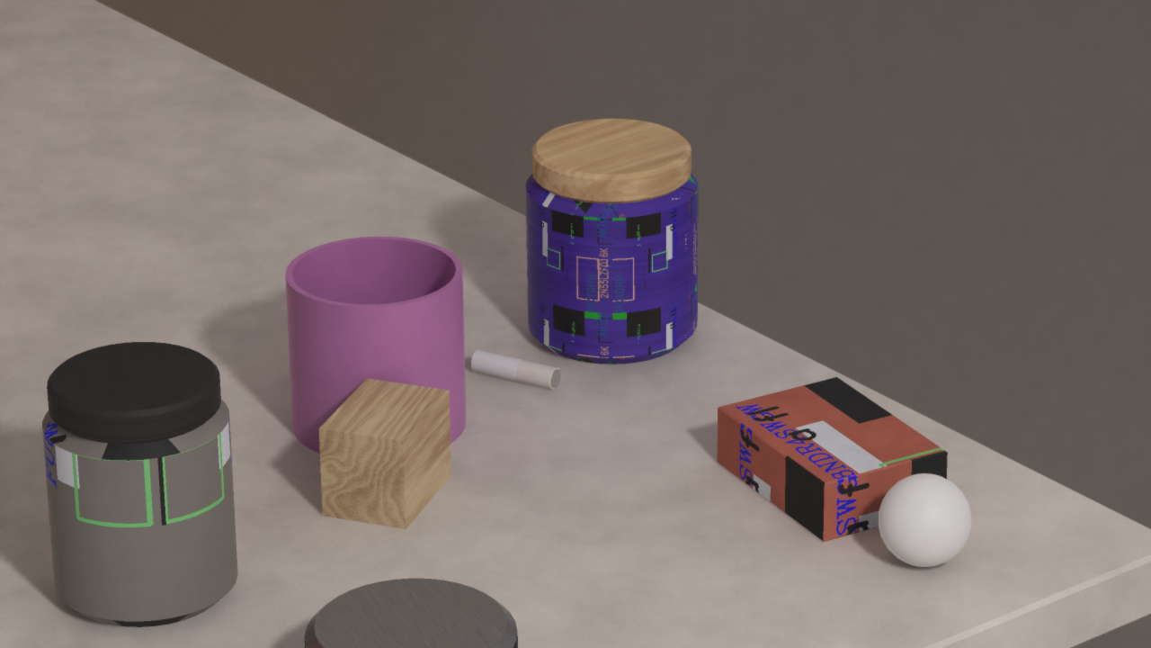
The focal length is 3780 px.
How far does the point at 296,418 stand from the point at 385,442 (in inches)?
4.09

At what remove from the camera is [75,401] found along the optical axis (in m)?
1.547

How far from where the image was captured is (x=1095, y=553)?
1.632 m

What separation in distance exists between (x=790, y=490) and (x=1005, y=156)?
7.590 feet

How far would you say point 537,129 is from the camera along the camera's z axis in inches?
158.13

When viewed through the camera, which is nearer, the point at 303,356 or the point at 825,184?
the point at 303,356

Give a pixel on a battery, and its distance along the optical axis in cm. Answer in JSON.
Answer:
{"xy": [515, 369], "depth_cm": 179.1}

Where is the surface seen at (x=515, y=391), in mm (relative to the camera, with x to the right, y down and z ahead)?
(-28, 32, 1787)

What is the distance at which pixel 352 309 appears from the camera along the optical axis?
66.54 inches

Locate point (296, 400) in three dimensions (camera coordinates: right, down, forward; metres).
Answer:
(-0.128, 0.035, 1.734)

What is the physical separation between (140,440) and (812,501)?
0.984 feet

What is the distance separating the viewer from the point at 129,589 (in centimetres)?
156.7

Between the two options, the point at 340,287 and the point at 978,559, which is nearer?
the point at 978,559

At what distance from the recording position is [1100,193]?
151.12 inches

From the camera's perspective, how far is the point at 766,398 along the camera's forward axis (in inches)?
67.36

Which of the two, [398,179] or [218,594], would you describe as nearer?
[218,594]

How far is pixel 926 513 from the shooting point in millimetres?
1600

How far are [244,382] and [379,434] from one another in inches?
6.65
